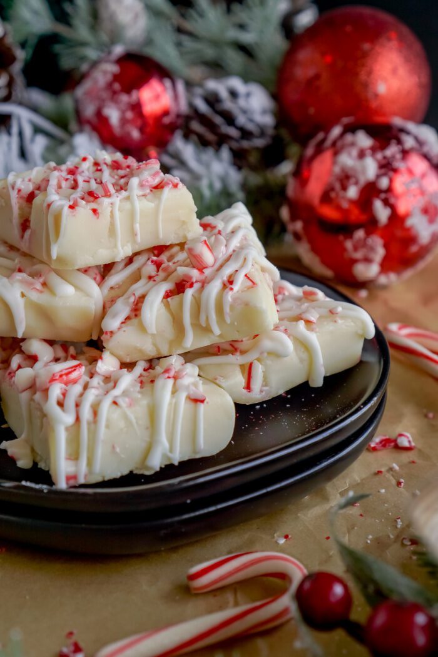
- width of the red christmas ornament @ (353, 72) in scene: 2.0 inches
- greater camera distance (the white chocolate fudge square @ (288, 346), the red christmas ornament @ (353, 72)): the red christmas ornament
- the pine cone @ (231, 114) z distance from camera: 15.5 inches
